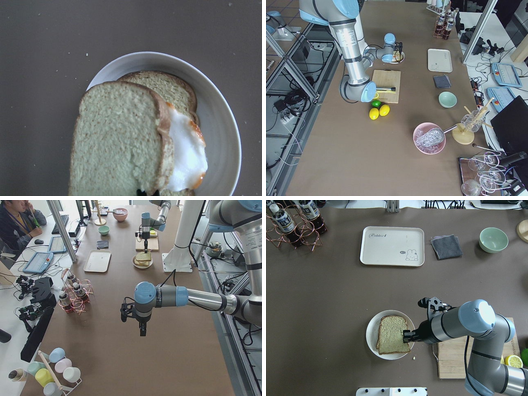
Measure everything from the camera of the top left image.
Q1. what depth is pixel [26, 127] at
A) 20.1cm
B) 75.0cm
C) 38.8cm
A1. C

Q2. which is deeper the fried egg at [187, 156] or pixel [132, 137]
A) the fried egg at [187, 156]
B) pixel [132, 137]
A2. A

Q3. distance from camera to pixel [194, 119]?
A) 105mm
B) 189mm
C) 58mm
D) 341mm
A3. B

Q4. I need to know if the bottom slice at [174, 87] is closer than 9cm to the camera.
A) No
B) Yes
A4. A

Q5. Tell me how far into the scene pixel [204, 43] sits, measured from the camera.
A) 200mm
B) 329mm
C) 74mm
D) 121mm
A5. A

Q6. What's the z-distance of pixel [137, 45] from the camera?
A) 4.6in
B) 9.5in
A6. B

